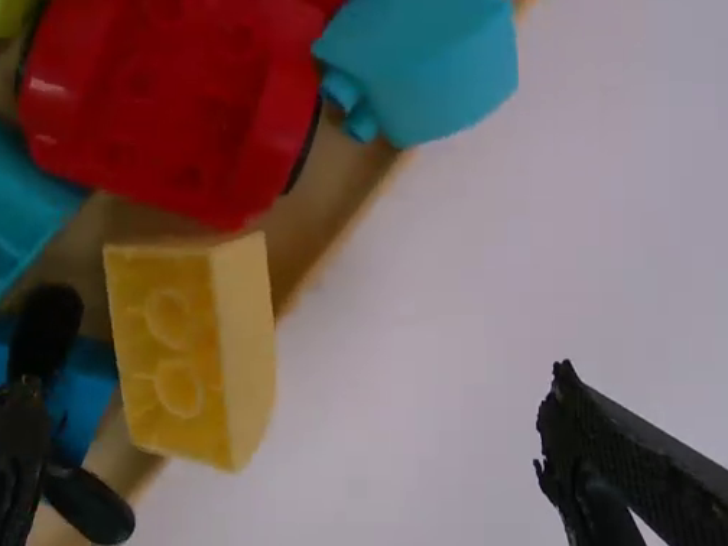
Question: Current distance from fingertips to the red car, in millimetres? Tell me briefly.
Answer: approx 73 millimetres

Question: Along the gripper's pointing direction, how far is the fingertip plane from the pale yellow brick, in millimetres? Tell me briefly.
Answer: Estimated 23 millimetres.

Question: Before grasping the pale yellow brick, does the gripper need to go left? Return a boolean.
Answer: true

